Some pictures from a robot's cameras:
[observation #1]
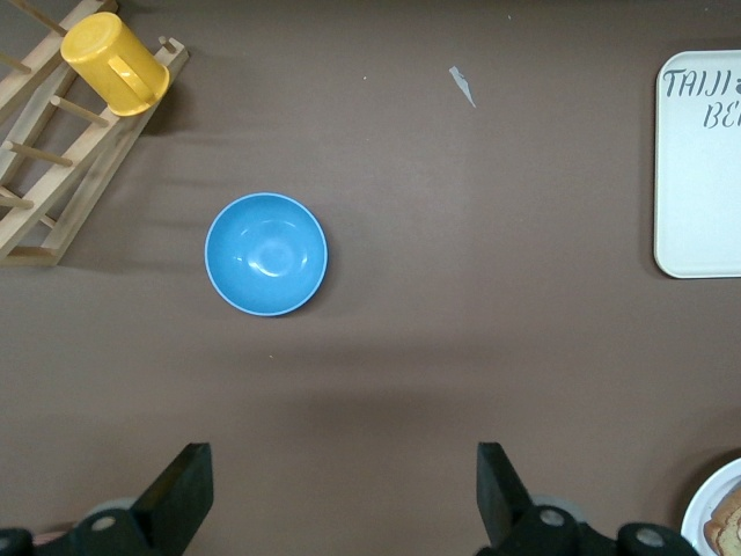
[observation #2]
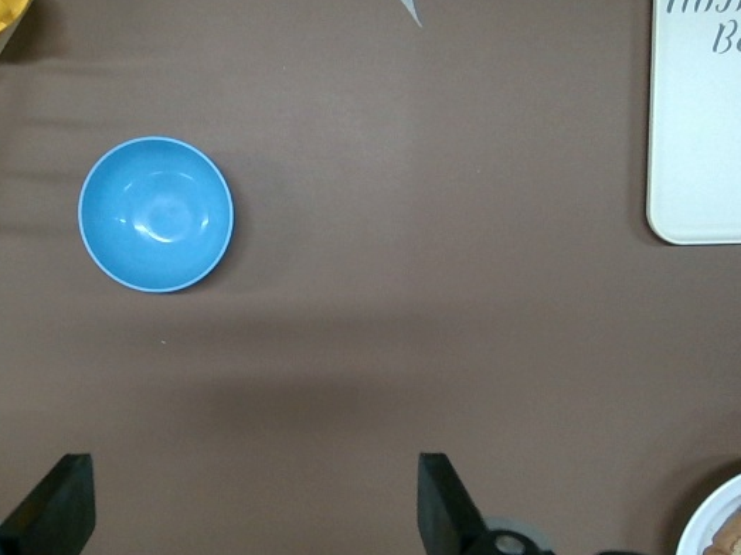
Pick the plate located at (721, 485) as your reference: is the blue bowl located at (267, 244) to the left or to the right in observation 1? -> left
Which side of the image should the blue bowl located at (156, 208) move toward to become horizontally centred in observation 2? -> right
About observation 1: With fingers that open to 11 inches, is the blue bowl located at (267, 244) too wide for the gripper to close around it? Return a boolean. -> false
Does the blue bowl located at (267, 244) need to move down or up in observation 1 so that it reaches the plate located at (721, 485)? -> down
